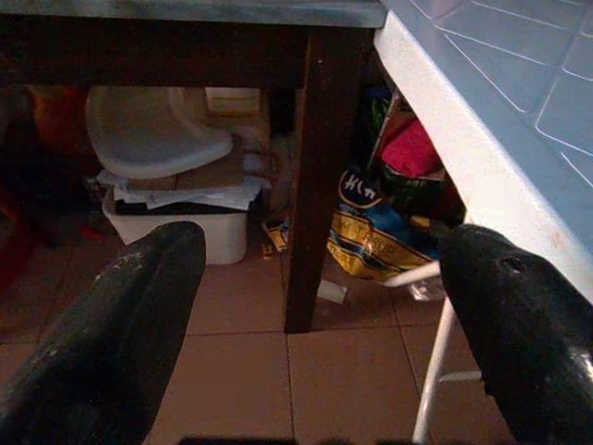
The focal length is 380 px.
**Question:** Does the camera see point (14, 61) at a greater distance than point (523, 120)?
**Answer:** yes

**Question:** What's the range from the camera to point (458, 236), in centimeters?
**Answer:** about 9.8 cm

**Question:** depth from camera for point (442, 64)
[centimeters]
**Answer:** about 26.8 cm

**Question:** I wonder if point (548, 373) is further away from the camera than point (390, 275).
**Answer:** no

**Question:** What is the distance between the camera and point (523, 166), in centimeters?
**Answer:** about 18.8 cm

**Question:** Using depth, how far is point (523, 120) from point (523, 166), in centimeters?
**Answer:** about 4.9 cm

**Question:** Checking: how far is point (442, 64) from point (458, 236), in centimeters?
**Answer:** about 21.4 cm

